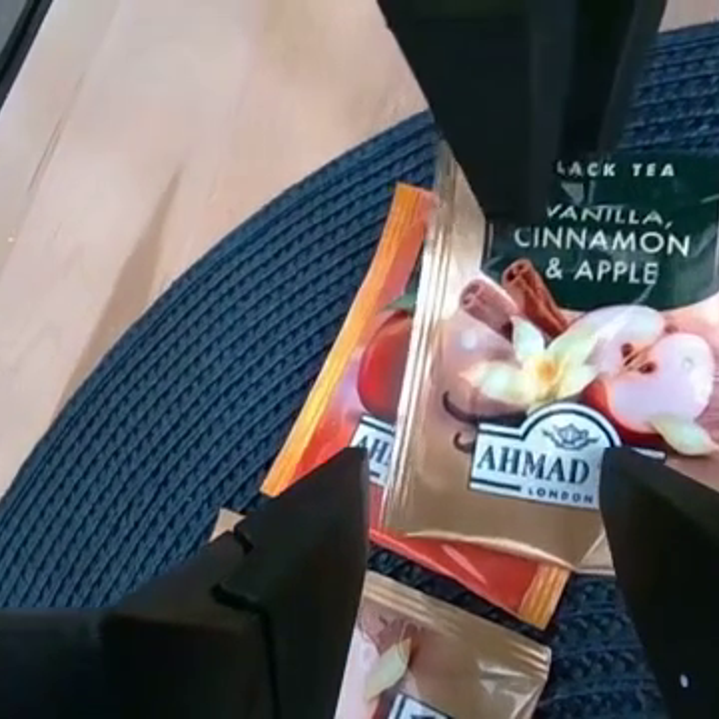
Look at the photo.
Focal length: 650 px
**Question:** Sweeping across the picture rightward, which of the orange sachet at pixel (364, 390) or the vanilla sachet at pixel (596, 370) gets touched first?
**Answer:** the orange sachet

**Question:** Is the orange sachet at pixel (364, 390)'s pixel column index in the image higher than the vanilla sachet at pixel (596, 370)'s?
**Answer:** no

